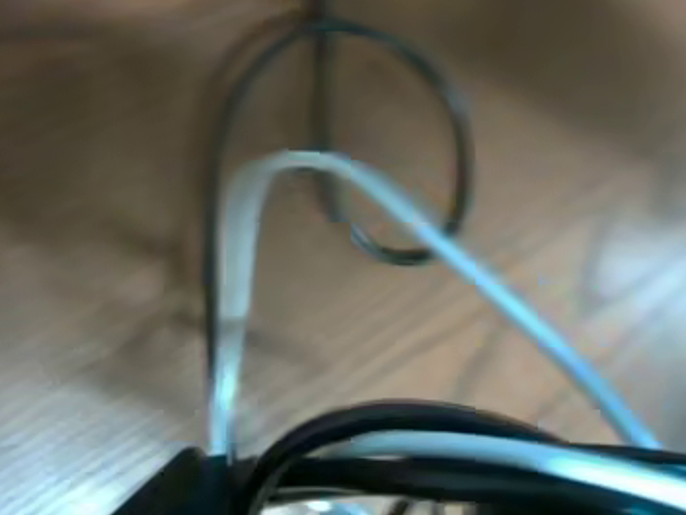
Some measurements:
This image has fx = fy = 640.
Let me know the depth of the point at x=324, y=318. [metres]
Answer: Somewhere near 0.265 m.
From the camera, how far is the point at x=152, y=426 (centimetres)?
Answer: Around 22.6 cm.
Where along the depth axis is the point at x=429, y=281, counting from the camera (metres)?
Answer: Roughly 0.295 m from the viewpoint.
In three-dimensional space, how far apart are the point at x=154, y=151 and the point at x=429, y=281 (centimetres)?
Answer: Somewhere around 13.5 cm.
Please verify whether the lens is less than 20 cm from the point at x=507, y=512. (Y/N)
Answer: Y
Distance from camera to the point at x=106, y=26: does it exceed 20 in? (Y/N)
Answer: N
